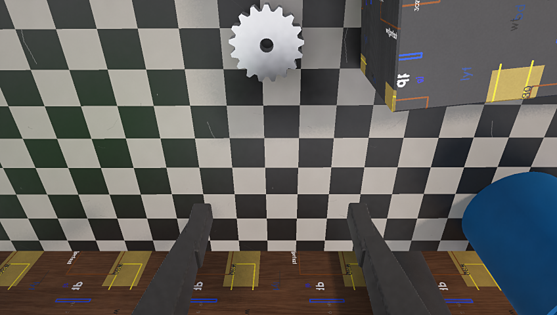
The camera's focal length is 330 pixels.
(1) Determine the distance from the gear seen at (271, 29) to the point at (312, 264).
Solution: about 45.9 cm
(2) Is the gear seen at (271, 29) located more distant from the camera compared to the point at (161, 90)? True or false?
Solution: false
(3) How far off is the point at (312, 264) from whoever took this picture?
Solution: about 54.7 cm
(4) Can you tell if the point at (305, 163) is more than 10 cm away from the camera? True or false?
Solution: true
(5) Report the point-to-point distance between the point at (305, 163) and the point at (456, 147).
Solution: about 9.1 cm
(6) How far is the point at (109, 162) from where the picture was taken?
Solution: about 20.7 cm
